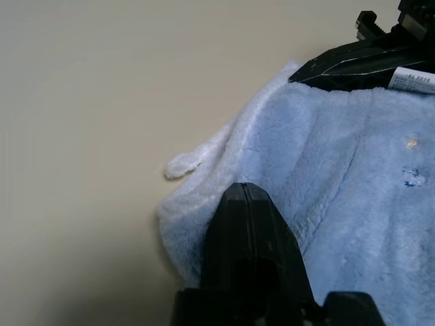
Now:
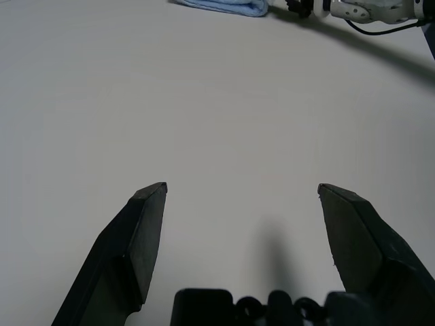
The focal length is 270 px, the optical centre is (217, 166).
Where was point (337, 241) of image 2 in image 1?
on the gripper
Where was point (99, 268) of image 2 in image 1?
on the gripper
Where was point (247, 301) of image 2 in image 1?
on the gripper
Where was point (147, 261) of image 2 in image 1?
on the gripper
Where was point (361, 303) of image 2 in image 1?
on the gripper
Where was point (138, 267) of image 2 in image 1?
on the gripper
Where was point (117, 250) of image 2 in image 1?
on the gripper
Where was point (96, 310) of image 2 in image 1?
on the gripper
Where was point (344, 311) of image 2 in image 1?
on the gripper
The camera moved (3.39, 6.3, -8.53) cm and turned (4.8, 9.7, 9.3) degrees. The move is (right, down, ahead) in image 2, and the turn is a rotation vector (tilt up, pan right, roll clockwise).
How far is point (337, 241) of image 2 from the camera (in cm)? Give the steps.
Same point in image 1: it moves with the camera, so can't triangulate
Depth ≈ 10.5 cm
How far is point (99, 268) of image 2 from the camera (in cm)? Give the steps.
Same point in image 1: it moves with the camera, so can't triangulate
Depth ≈ 7.2 cm
